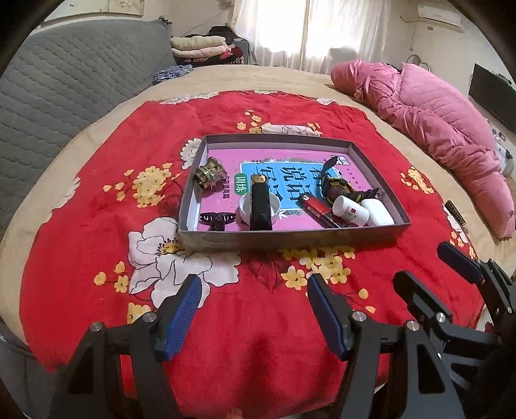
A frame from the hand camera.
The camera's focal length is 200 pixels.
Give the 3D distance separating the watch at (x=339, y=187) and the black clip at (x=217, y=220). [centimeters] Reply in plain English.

The real-world distance between the watch at (x=339, y=187) and the black clip at (x=217, y=220) is approximately 16.1 centimeters.

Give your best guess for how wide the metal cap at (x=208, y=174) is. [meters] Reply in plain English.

The width across the metal cap at (x=208, y=174) works out to 0.043 meters.

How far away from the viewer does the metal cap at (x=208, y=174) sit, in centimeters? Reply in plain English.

The estimated depth of the metal cap at (x=208, y=174) from the camera is 24.9 centimeters.

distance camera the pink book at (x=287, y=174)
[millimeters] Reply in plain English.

The z-distance from the camera to the pink book at (x=287, y=174) is 306 millimeters.

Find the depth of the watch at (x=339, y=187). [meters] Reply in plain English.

In this image, the depth of the watch at (x=339, y=187) is roughly 0.242 meters.

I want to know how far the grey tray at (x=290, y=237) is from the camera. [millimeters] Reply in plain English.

From the lens, the grey tray at (x=290, y=237) is about 207 millimeters away.

